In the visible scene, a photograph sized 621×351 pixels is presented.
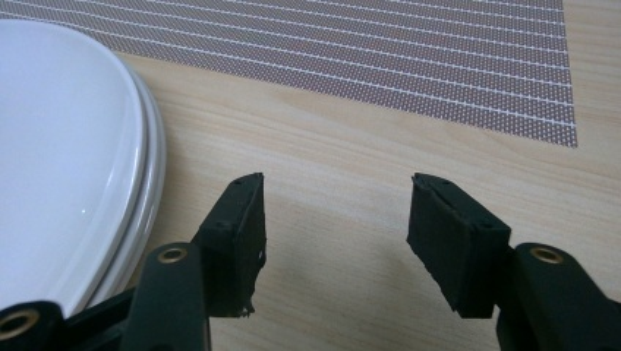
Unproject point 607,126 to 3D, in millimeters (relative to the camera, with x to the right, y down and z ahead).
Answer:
(134, -23, 142)

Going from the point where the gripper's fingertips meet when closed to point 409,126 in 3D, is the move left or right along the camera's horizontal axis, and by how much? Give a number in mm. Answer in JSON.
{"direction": "right", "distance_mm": 38}

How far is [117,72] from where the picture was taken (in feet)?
0.43

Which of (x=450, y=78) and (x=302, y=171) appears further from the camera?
(x=450, y=78)

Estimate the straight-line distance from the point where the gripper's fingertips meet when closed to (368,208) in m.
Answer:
0.02

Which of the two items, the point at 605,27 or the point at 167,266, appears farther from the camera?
the point at 605,27

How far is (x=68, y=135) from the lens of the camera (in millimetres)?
137

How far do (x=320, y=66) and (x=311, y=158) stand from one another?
0.06 m

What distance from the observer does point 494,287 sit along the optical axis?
0.223ft

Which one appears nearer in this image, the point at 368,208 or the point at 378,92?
the point at 368,208

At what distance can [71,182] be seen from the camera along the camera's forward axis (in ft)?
0.43

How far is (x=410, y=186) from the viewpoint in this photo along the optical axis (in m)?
0.13

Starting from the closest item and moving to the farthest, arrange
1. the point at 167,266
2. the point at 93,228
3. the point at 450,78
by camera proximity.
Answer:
the point at 167,266 → the point at 93,228 → the point at 450,78

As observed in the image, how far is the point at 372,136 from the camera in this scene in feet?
0.48

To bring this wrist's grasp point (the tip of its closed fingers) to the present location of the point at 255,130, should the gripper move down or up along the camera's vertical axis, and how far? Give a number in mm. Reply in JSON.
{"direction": "up", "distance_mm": 30}

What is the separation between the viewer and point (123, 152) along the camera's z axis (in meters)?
0.11

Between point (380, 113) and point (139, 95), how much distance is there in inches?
4.14

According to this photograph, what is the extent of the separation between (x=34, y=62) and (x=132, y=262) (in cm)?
11.9

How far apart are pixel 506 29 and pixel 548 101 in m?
0.06

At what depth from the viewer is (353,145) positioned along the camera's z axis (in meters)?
0.14

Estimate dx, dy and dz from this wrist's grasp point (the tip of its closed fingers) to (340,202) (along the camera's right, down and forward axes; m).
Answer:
(0.004, 0.002, 0.018)

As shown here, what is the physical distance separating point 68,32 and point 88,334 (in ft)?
0.49

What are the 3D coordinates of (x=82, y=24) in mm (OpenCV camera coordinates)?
(-145, -98, 202)

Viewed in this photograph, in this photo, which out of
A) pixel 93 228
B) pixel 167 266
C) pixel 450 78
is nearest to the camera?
pixel 167 266

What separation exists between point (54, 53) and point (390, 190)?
16.6 centimetres

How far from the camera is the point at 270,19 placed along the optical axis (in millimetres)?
194

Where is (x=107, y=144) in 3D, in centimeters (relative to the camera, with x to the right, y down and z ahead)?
(-8.1, -1.3, 12.7)
